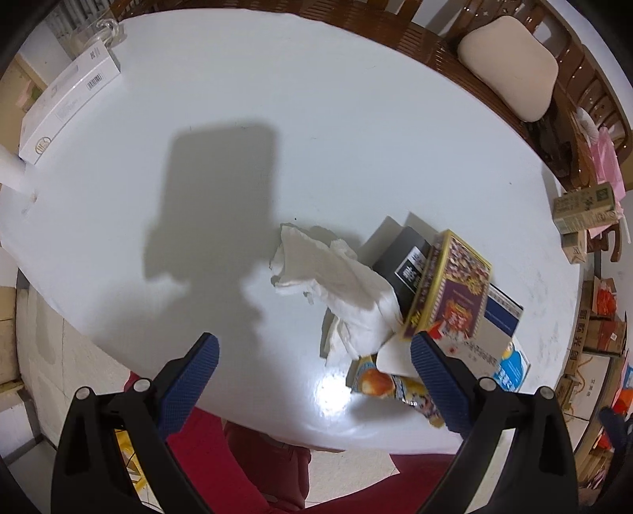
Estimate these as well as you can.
The vector from the black box at (407,269) to the white round table at (277,99) has a length of 193mm.
From the lens, the snack wrapper at (391,386) is about 161mm away.
Checking the crumpled white tissue at (336,284) against the white round table at (277,99), the one with less depth is the crumpled white tissue.
The depth of the black box at (407,269) is 168mm.
The point at (379,142) sits 202mm from the camera.
